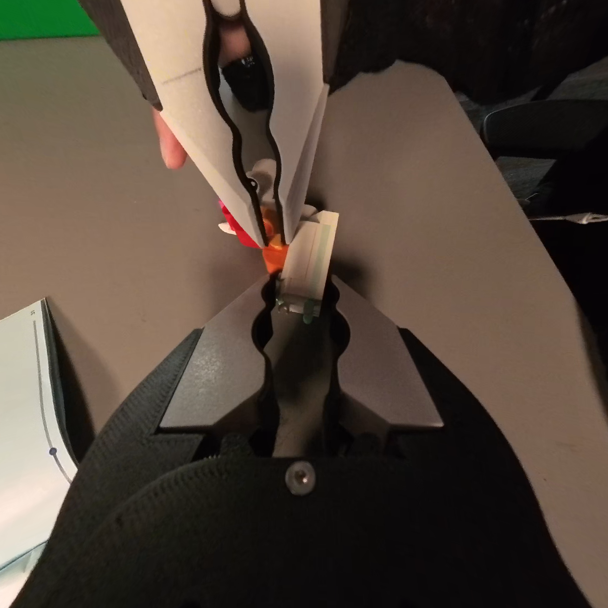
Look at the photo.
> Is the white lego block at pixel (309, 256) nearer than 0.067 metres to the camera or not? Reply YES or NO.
NO
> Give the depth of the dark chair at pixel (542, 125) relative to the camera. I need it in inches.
13.2 inches
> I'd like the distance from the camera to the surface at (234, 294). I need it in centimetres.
15.5 centimetres
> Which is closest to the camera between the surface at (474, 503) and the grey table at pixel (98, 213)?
the surface at (474, 503)
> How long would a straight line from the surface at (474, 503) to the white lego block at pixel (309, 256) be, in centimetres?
10.2 centimetres
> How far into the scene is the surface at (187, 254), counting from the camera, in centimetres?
16.3 centimetres
